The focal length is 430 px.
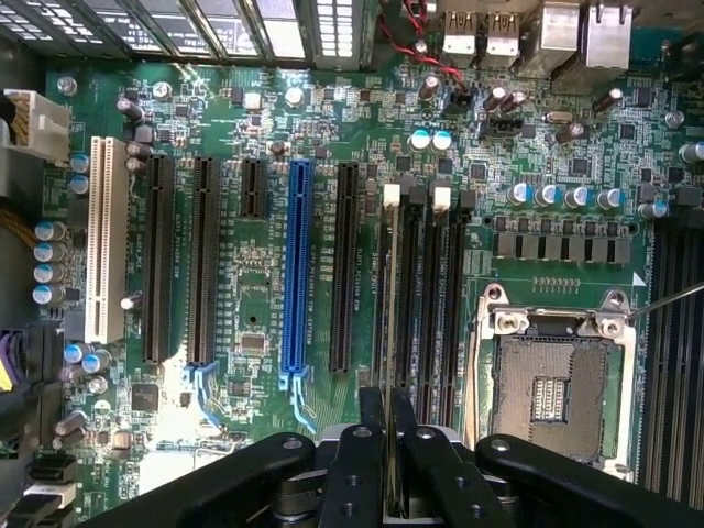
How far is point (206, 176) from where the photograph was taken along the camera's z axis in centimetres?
18.3

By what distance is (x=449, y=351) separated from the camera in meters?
0.193

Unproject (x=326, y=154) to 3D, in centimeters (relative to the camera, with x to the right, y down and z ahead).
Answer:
(-1.1, -5.1, 19.2)

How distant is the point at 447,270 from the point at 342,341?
0.056m

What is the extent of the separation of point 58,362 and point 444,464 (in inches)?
6.97

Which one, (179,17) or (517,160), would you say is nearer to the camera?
(179,17)

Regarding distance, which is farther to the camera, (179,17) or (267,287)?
(267,287)

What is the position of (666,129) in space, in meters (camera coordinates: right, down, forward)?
(0.143, -0.063, 0.194)

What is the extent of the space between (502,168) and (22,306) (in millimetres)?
220

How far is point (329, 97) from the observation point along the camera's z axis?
0.192 meters

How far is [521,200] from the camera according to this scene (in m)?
0.186

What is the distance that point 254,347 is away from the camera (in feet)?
0.640

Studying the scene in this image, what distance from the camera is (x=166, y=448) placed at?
19.6 cm

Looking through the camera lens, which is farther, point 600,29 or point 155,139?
point 155,139

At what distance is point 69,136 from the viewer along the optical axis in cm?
19.0

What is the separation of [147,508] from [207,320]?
117mm

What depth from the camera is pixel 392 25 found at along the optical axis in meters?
0.178

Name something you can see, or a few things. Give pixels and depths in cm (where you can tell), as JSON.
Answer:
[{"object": "ram", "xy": [393, 331]}, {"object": "motherboard", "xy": [550, 121], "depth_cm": 19.2}]
